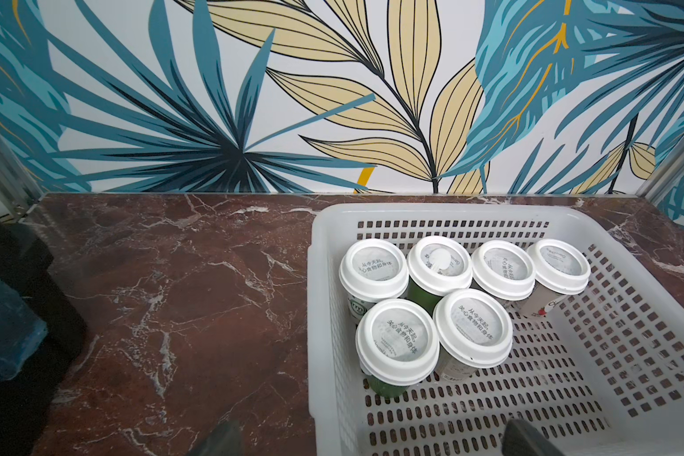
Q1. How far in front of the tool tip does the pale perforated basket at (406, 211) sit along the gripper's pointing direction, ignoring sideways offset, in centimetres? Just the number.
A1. 26.4

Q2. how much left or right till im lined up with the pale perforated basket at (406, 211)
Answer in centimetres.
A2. right: 4.0

